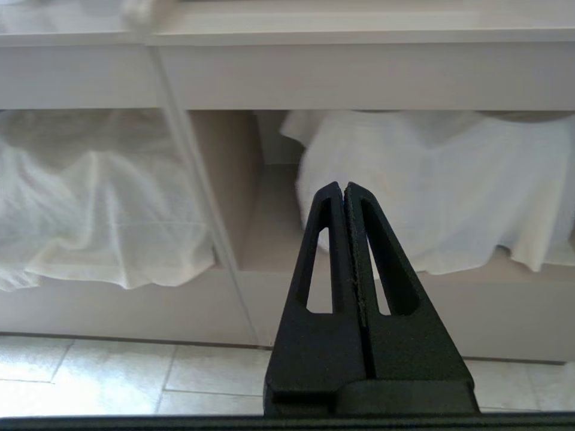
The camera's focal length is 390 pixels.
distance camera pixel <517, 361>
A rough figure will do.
Approximately 1.02 m.

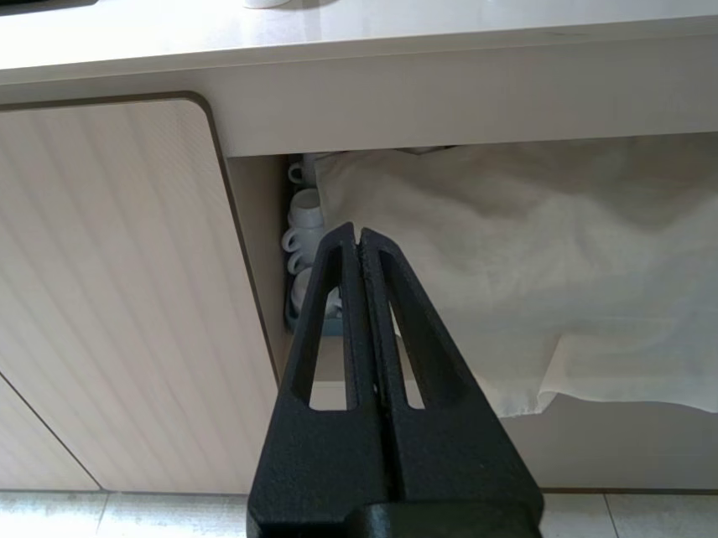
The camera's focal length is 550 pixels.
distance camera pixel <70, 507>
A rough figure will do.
Approximately 1.07 m.

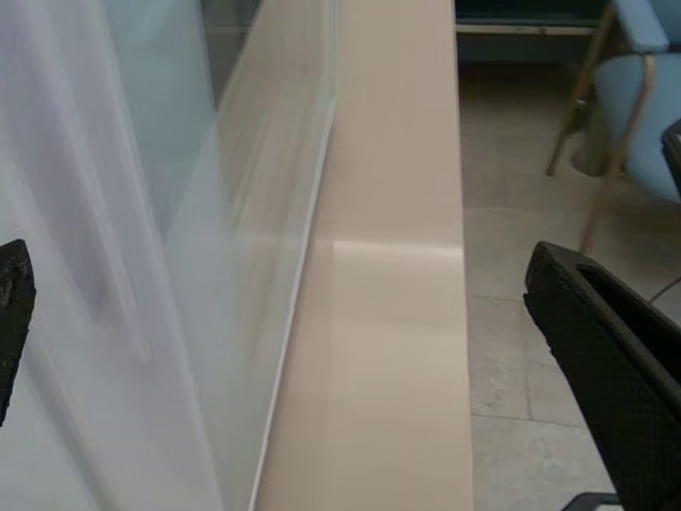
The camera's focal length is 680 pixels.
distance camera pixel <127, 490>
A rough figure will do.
Approximately 0.23 m.

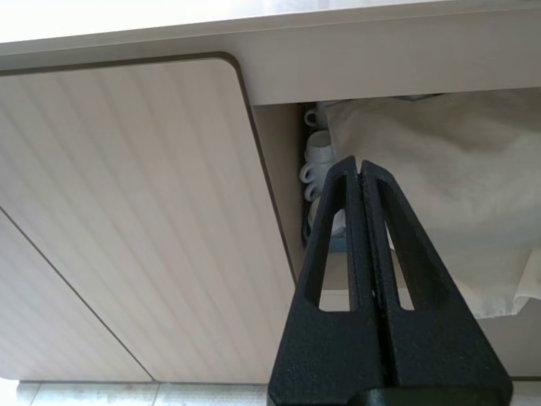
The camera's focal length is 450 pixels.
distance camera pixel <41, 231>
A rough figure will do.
Approximately 0.75 m.

